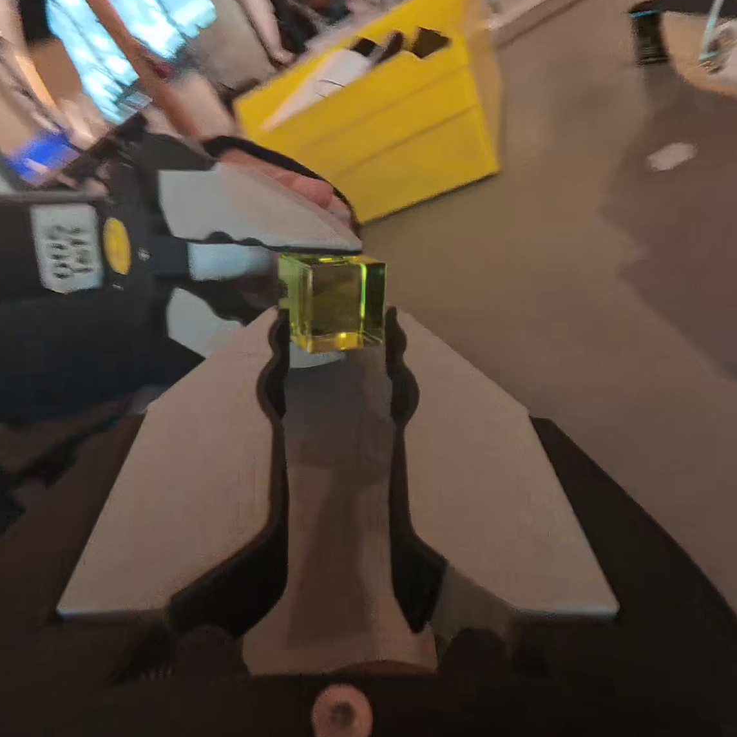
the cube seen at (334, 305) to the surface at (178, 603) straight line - 90 mm.
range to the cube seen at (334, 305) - 139 mm.
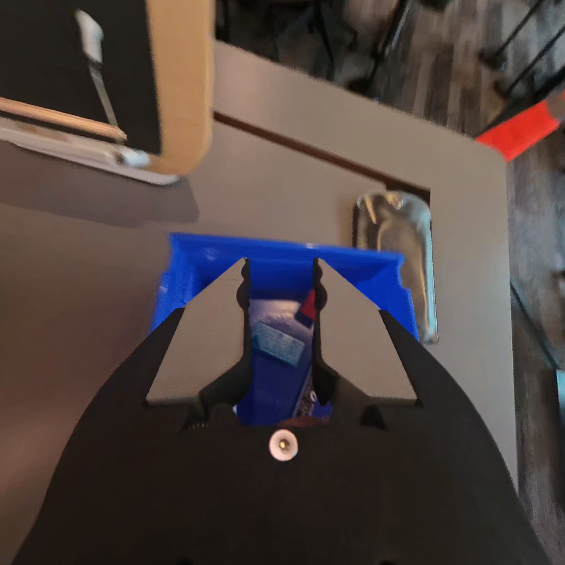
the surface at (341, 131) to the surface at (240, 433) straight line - 472 mm.
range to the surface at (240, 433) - 52 mm.
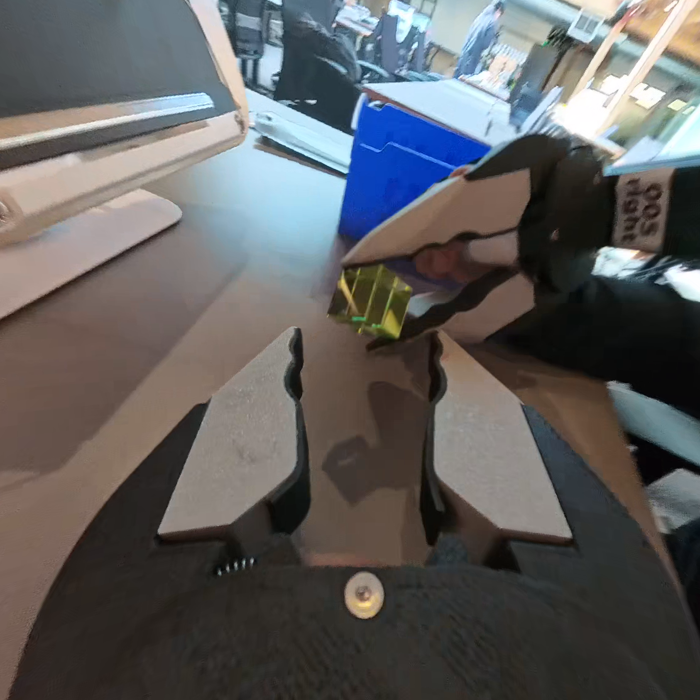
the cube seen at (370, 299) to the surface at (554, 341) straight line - 265 mm.
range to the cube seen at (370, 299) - 135 mm.
